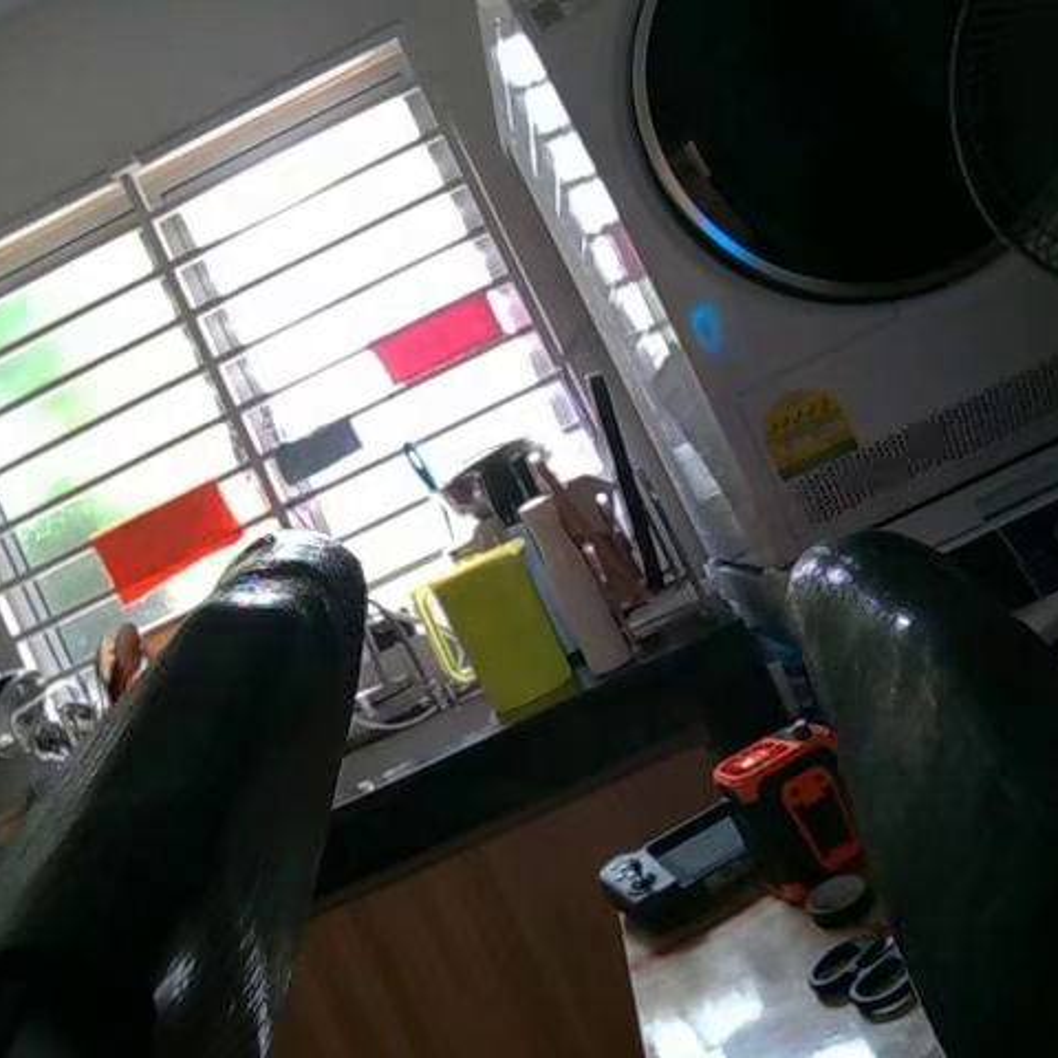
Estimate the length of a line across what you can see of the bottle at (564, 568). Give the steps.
True size ≈ 22.9 cm
Endpoints: (530, 501), (614, 668)
Size in pixels = √((614 − 530)² + (668 − 501)²) = 187 px
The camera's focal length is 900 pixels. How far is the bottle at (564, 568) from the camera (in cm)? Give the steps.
Depth = focal length × true size / size in pixels = 900 × 22.9 / 187 = 110.2 cm
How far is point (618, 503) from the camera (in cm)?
116.1
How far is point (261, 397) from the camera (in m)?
1.643
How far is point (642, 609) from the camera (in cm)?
113.2
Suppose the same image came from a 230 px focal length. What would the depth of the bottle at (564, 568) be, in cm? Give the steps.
Depth = focal length × true size / size in pixels = 230 × 22.9 / 187 = 28.2 cm
